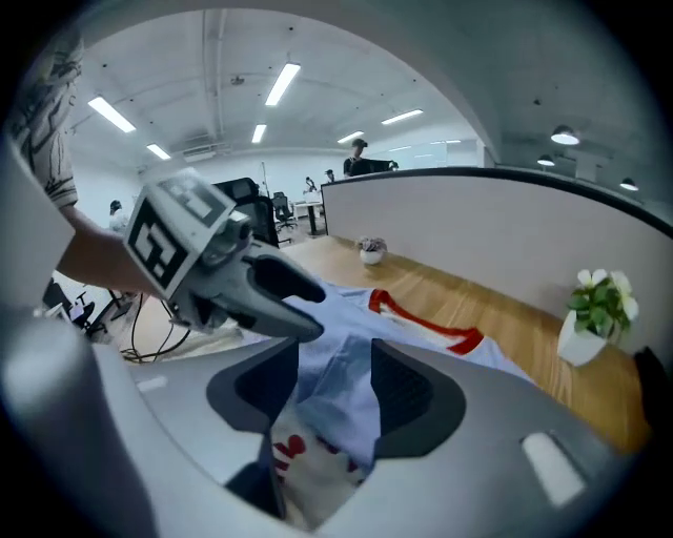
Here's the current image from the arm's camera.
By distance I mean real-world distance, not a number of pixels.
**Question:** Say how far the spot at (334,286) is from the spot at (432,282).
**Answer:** around 22.6 cm

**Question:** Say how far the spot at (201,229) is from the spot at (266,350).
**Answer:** around 8.9 cm

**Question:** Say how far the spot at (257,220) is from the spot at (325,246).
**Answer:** around 64.3 cm

